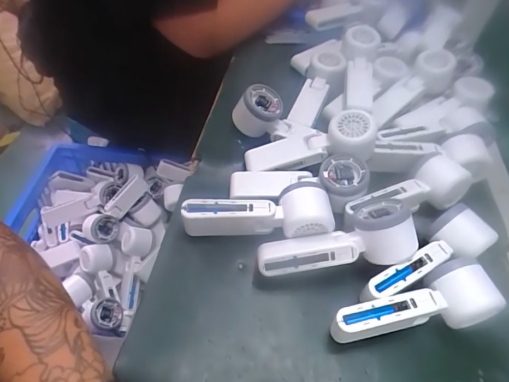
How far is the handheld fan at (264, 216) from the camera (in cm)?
42.5
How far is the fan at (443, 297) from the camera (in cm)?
36.4
